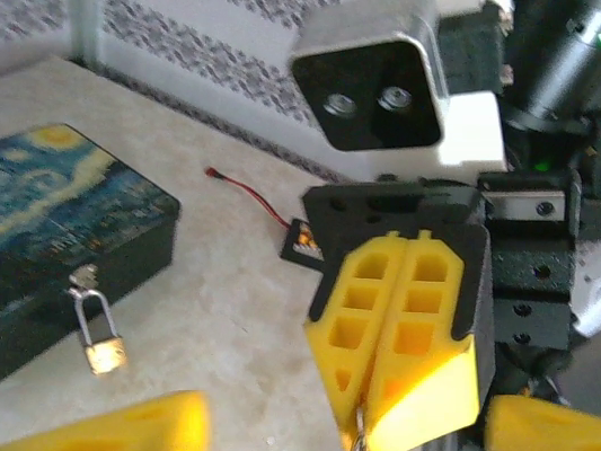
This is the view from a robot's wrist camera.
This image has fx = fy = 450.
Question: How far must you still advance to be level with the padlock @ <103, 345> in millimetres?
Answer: For the fingertips to be even with the padlock @ <103, 345>, the arm must advance 239 millimetres.

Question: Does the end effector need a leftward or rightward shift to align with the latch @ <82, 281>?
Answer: The side of the gripper that the latch @ <82, 281> is on is the left.

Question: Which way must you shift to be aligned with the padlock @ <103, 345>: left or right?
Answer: To line up with the padlock @ <103, 345>, the gripper must shift left.

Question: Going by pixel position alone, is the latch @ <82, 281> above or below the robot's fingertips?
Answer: In the photo, the latch @ <82, 281> is above the robot's fingertips.

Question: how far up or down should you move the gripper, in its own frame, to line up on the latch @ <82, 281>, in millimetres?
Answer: The TCP, moving up or down in gripper coordinates to center on the latch @ <82, 281>, needs to go 111 millimetres down.

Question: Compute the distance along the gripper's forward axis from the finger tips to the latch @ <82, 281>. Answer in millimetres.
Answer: In the pointing direction, the distance still to close between the jaws and the latch @ <82, 281> is 251 millimetres.

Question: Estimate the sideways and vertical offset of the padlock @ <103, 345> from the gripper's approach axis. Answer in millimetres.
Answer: To center the padlock @ <103, 345> on the tool axis, the gripper moves 215 millimetres left and 168 millimetres down.

